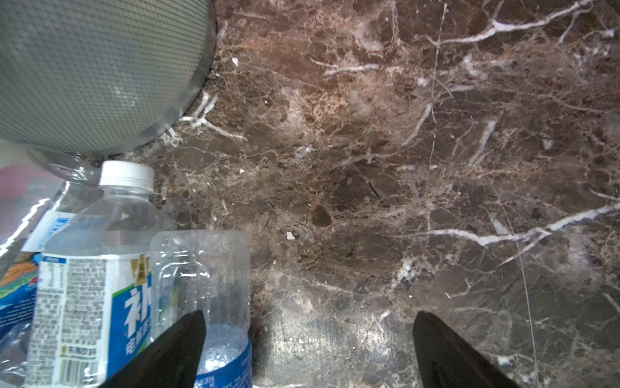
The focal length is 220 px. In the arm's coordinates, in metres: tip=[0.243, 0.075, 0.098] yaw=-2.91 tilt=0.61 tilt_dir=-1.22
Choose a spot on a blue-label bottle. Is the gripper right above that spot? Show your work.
Blue-label bottle: pixel (234, 373)
Going straight down, the gripper lands at: (314, 281)
Error right in the image ≈ -0.045 m
Error up in the image ≈ -0.040 m
Image right, in the arm's axes = (cos(yaw), sin(yaw)) = (cos(-2.91), sin(-2.91)) = (-0.973, -0.230)
Image up, in the arm's axes = (-sin(yaw), cos(yaw)) = (0.230, -0.973)
Move = error right * image right + error up * image up = -0.045 * (-0.973, -0.230) + (-0.040) * (0.230, -0.973) = (0.035, 0.049) m
Target = tip + move = (0.243, 0.075) + (0.035, 0.049) = (0.278, 0.124) m
Length of the move = sqrt(0.035^2 + 0.049^2) = 0.060 m
Lined up (within 0.02 m)? 0.060 >= 0.02, so no
